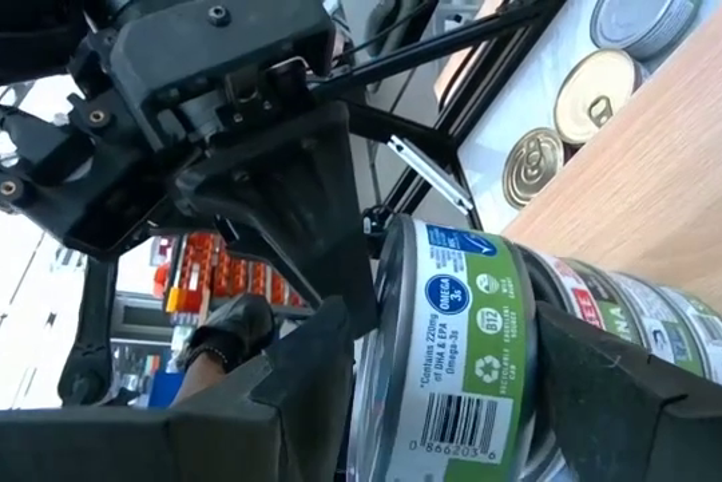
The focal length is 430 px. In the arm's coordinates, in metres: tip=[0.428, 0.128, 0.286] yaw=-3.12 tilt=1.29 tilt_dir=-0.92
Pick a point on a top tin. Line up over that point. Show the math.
Top tin: at (465, 340)
Where the gripper would land: (712, 365)
Gap right in the image ≈ 0.010 m (measured in the arm's xy plane; from this camera angle, the point appears left of the landing spot)
Gap up in the image ≈ -0.009 m (measured in the arm's xy plane; from this camera angle, the point appears above the landing spot)
Image right, in the arm's axes = (cos(yaw), sin(yaw)) = (cos(-3.12), sin(-3.12)) = (-1.000, -0.022)
Image up, in the arm's axes = (-sin(yaw), cos(yaw)) = (0.022, -1.000)
Move = gap right × image right + gap up × image up = 0.010 × (-1.000, -0.022) + (-0.009) × (0.022, -1.000) = (-0.010, 0.009) m
Target = tip + move = (0.428, 0.128) + (-0.010, 0.009) = (0.418, 0.137) m
Distance to move = √((-0.010)² + 0.009²) = 0.013 m
Lined up before the move (within 0.02 m)? 0.013 < 0.02, so yes
